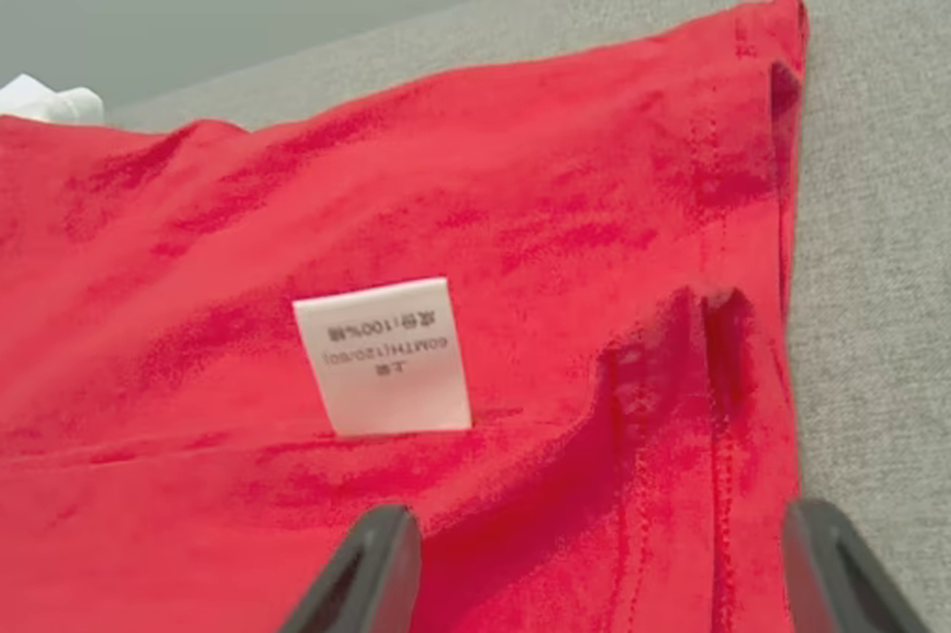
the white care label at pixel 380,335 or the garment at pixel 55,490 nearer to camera The white care label
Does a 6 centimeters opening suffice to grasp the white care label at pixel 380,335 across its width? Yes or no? Yes
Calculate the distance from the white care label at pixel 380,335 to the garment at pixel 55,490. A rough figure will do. Roughly 9 centimeters
